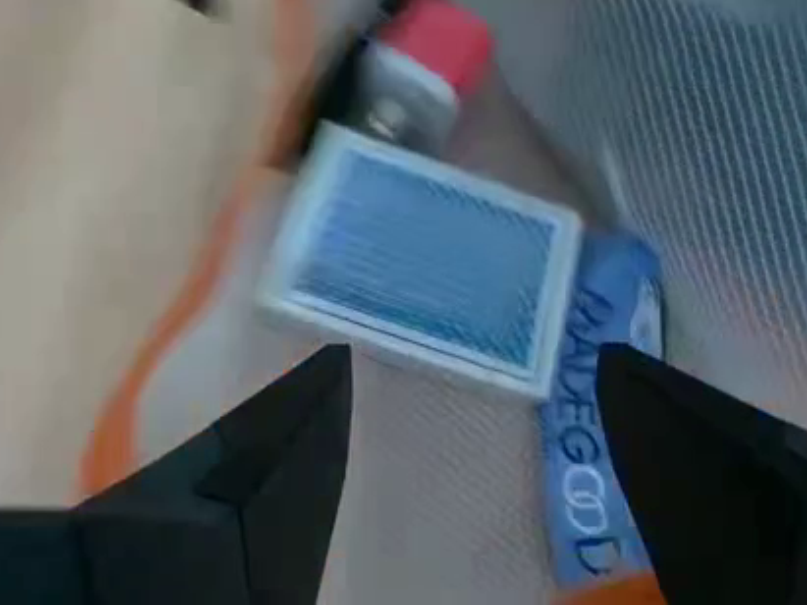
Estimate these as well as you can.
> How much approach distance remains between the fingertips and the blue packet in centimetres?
10.7 cm.
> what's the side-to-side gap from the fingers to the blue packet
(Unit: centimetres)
Right by 6.1 cm.
